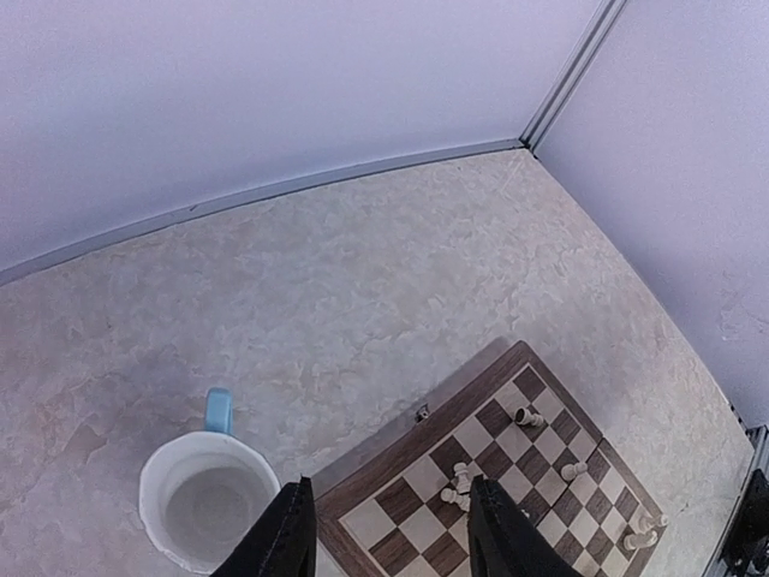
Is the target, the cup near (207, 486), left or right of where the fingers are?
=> Should be left.
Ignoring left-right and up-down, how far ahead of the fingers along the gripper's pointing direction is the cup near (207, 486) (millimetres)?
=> About 122 millimetres along the axis.
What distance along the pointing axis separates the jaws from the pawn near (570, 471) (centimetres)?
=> 18.3 centimetres or so.
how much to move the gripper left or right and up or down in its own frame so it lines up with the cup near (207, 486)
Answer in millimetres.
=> Go 135 millimetres left and 168 millimetres down.
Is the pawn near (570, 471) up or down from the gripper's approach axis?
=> The gripper should go down.
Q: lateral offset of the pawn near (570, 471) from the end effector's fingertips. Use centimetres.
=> Approximately 17.9 centimetres right.
